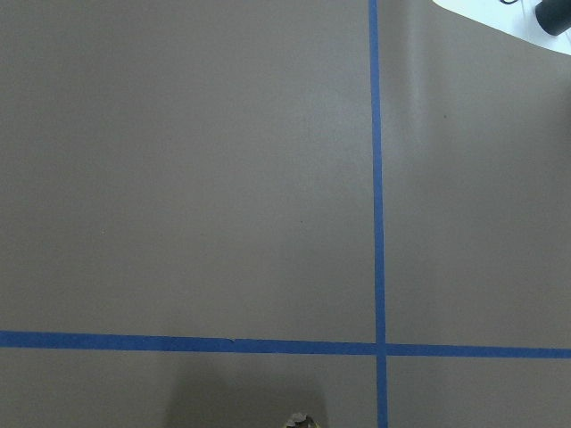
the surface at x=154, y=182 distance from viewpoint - 319 millimetres.
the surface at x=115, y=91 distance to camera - 324 millimetres.
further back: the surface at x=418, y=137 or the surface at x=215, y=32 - The surface at x=418, y=137.
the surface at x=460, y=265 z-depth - 417 millimetres.
